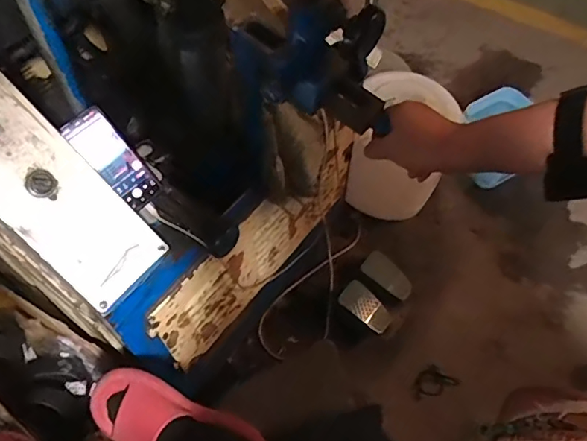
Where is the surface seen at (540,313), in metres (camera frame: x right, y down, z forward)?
(0.691, 0.259, 1.405)

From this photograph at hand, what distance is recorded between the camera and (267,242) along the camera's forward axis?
3.207 feet

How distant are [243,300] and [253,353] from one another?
1.092ft

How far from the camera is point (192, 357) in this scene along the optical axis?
38.34 inches

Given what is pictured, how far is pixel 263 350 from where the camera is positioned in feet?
4.36

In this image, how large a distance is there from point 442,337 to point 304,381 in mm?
385

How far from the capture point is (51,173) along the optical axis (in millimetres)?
649

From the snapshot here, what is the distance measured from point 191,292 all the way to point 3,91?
1.284 feet

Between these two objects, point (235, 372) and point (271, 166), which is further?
point (235, 372)

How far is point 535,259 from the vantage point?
1470 millimetres

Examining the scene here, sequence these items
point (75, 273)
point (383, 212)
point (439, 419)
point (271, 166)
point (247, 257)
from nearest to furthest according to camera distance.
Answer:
point (75, 273) → point (271, 166) → point (247, 257) → point (439, 419) → point (383, 212)

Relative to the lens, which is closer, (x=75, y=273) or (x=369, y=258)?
(x=75, y=273)

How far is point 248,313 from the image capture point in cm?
134.9

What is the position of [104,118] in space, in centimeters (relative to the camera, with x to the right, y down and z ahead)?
(-27.4, -14.7, 72.7)

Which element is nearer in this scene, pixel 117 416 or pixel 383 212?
pixel 117 416

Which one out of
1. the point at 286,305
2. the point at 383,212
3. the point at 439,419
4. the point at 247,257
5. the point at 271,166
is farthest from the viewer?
the point at 383,212

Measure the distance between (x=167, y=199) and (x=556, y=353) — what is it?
1.13m

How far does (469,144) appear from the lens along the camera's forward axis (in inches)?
19.38

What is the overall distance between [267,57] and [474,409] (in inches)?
40.25

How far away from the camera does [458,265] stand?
143.6 cm

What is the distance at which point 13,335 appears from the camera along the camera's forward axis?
935mm

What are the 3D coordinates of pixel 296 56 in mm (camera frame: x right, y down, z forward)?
(4, -176, 539)

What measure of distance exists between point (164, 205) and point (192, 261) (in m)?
0.10
